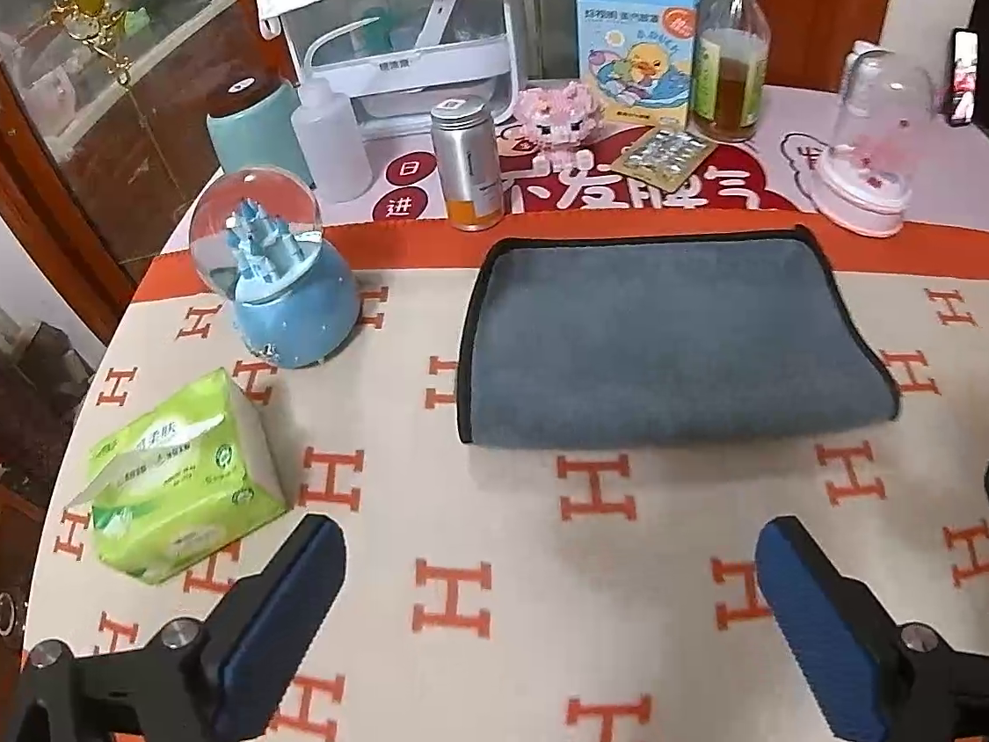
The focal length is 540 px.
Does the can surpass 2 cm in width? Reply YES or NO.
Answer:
YES
